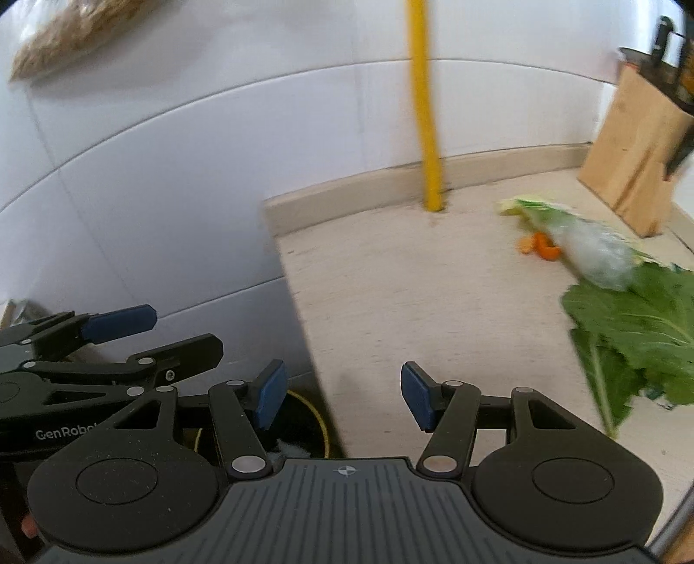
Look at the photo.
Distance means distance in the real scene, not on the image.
The segment joining the point at (450, 199) and the point at (354, 304) has a length of 0.199m.
The distance from the point at (565, 381) to the point at (352, 545) is 0.234m.
In camera coordinates, the point at (248, 43) has a depth of 0.212m.
Along the camera's viewing axis, the point at (232, 139) is 0.272m out.
The point at (146, 88) and the point at (248, 43) sit about 0.099m from each other.
Of the point at (352, 545) and the point at (565, 381), the shallower in depth is the point at (352, 545).
For the point at (450, 199) versus the point at (354, 304), the deeper object is the point at (450, 199).
